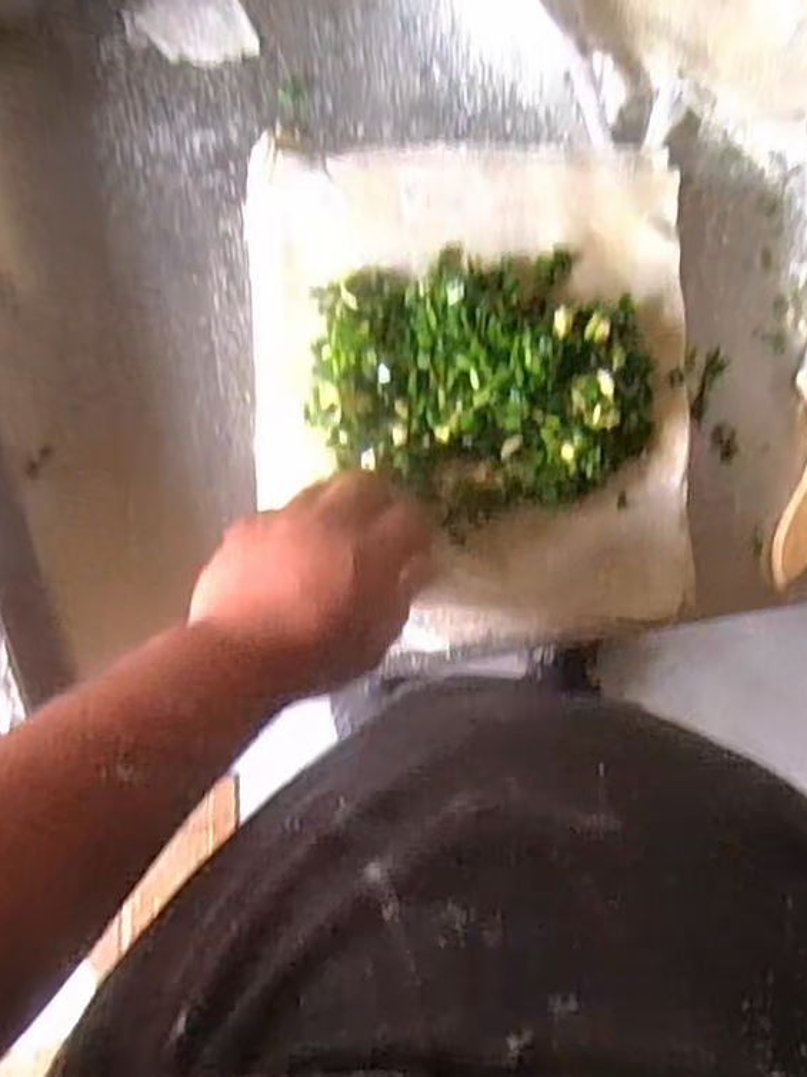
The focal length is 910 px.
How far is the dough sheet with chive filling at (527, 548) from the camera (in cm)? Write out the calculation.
Edges: (459, 145), (459, 647)
Real size ~ 28.2 cm
Size in the image = 647 - 145 = 502 px
Depth = focal length * real size / size in the image = 910 * 28.2 / 502 = 51.1 cm
